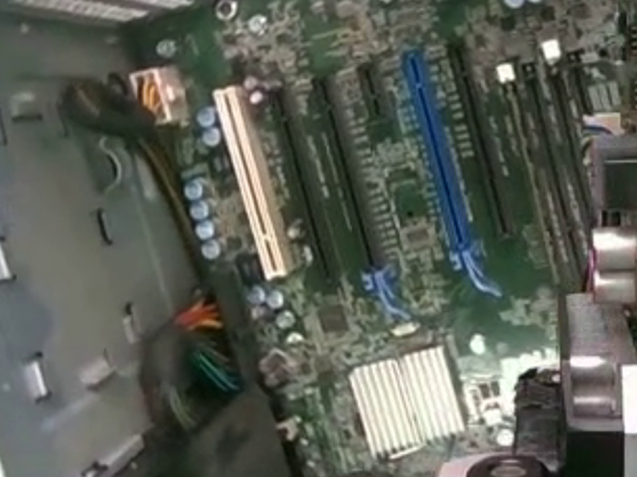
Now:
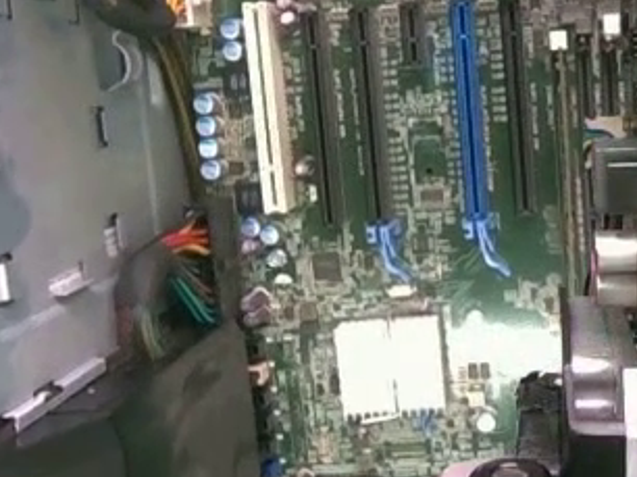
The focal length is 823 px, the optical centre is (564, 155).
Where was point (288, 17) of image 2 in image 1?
[257, 97]
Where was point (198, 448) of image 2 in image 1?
out of view
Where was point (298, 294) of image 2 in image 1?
[311, 349]
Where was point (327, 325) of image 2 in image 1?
[343, 374]
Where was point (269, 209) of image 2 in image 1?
[270, 275]
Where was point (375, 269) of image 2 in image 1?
[378, 313]
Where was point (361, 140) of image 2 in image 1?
[343, 197]
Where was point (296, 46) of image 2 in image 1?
[269, 122]
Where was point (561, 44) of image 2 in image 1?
[508, 76]
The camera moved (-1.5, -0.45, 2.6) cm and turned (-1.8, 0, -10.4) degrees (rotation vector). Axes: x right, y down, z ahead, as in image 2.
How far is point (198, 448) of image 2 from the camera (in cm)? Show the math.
Same point in image 1: out of view, so can't triangulate
Estimated depth: about 28.4 cm
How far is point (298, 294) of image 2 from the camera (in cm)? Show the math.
Same point in image 1: (311, 349)
Lens distortion: small
Without the rotation = (311, 349) rotated by (1.8, 0, 10.4) degrees = (284, 274)
Disparity in y = 274 - 294 = -20 px
Pixels from centre = 274 - 155 = 119 px
Depth = (focal length * move down - pixels from centre * move ahead) / disparity = (823 * (-0.45) - 119 * 2.6) / (-20) = (-370.35 - 309.4) / (-20) = -679.75 / (-20) = 34.0 cm
